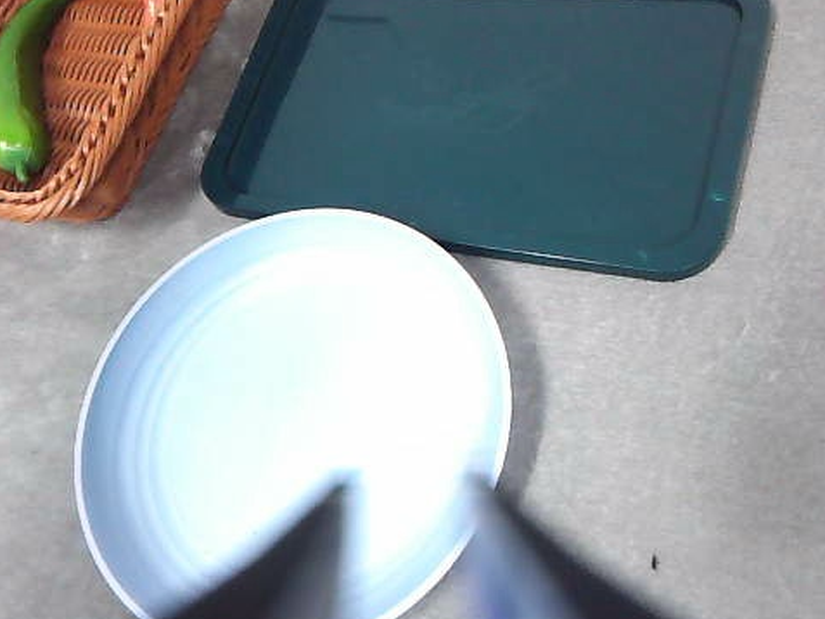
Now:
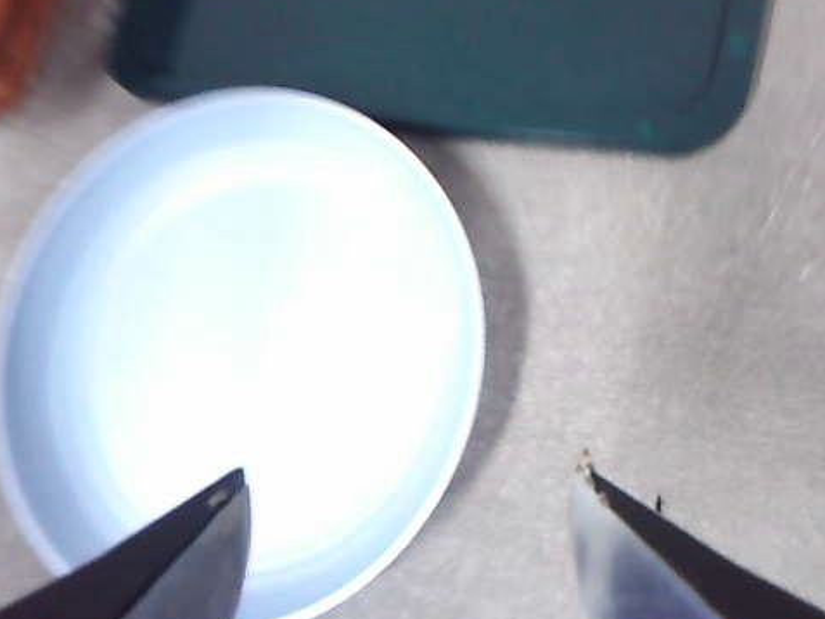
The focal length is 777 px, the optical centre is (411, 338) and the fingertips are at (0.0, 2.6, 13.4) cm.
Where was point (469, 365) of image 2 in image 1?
[496, 437]
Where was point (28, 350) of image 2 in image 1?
[111, 410]
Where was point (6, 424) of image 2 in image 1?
[83, 479]
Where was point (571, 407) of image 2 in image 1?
[580, 477]
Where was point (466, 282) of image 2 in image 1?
[496, 368]
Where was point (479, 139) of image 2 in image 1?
[507, 258]
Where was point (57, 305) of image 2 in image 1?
[139, 376]
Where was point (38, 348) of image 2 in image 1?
[119, 414]
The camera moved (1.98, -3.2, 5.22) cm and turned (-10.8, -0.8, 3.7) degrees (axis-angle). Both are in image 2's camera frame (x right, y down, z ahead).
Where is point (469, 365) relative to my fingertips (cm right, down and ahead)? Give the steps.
In image 1: (496, 437)
Lens distortion: small
Corrected for the turn = (496, 437) rotated by (10.8, 0.8, -3.7) degrees = (508, 284)
Disparity in y = 284 - 365 = -81 px
Pixels from centre = 284 - 338 = -54 px
Depth = (focal length · move down - pixels from centre · move ahead) / disparity = (777 · (-3.2) - (-54) · 5.22) / (-81) = (-2486.4 - (-281.88)) / (-81) = -2204.52 / (-81) = 27.2 cm
Right of the camera = (x - centre x) · depth / focal length = (469 - 411) · 27.2 / 777 = 2.0 cm
Down from the camera = (y - centre y) · depth / focal length = (365 - 338) · 27.2 / 777 = 0.9 cm
Offset = (right, down, depth) - fingertips = (2.0, 0.9, 27.2) - (0.0, 2.6, 13.4) = (2.0, -1.7, 13.8) cm
Would closing now pinch that exact spot? no
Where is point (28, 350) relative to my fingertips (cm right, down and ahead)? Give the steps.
In image 1: (111, 410)
Lens distortion: small
Corrected for the turn = (111, 410) rotated by (10.8, 0.8, -3.7) degrees = (124, 282)
Disparity in x = 124 - 28 = 96 px
Pixels from centre = 124 - 411 = -287 px
Depth = (focal length · move right - pixels from centre · move ahead) / disparity = (777 · 1.98 - (-287) · 5.22) / 96 = (1538.46 - (-1498.14)) / 96 = 3036.6 / 96 = 31.6 cm
Right of the camera = (x - centre x) · depth / focal length = (28 - 411) · 31.6 / 777 = -15.6 cm
Down from the camera = (y - centre y) · depth / focal length = (350 - 338) · 31.6 / 777 = 0.5 cm
Offset = (right, down, depth) - fingertips = (-15.6, 0.5, 31.6) - (0.0, 2.6, 13.4) = (-15.6, -2.1, 18.2) cm
Would closing now pinch that exact spot? no
